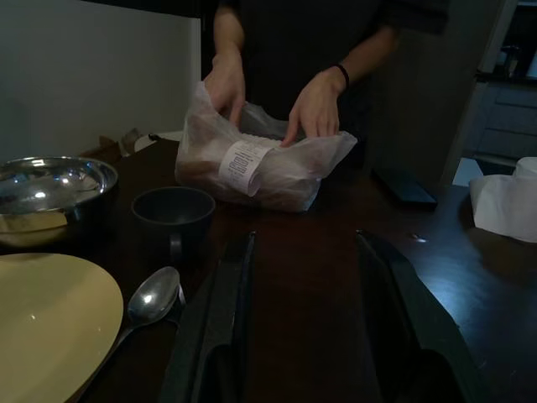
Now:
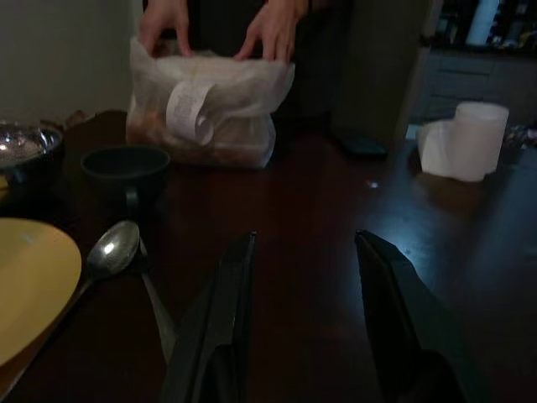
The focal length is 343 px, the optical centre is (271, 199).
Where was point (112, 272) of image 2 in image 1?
[150, 320]
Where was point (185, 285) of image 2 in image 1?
hidden
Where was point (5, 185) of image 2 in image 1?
[64, 222]
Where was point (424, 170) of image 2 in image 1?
[477, 226]
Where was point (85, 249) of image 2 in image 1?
[127, 293]
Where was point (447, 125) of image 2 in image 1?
[506, 180]
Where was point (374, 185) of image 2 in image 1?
[422, 240]
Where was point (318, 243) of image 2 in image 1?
[358, 304]
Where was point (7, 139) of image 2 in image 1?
[69, 174]
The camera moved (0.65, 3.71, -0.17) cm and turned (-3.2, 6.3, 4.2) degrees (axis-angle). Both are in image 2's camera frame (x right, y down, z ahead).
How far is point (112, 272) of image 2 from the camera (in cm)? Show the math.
Same point in image 1: (150, 320)
Lens distortion: small
Without the rotation = (150, 320) rotated by (3.2, -6.3, -4.2) degrees = (117, 314)
Shift in y = 314 - 272 = 42 px
Pixels from centre = 314 - 199 = 115 px
Depth = (focal length · move down - pixels from centre · move ahead) / shift = (343 · 3.71 - 115 · (-0.17)) / 42 = (1272.53 - (-19.55)) / 42 = 1292.08 / 42 = 30.8 cm
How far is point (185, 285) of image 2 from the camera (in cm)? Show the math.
Same point in image 1: hidden, so can't triangulate
Depth ≈ 30.5 cm
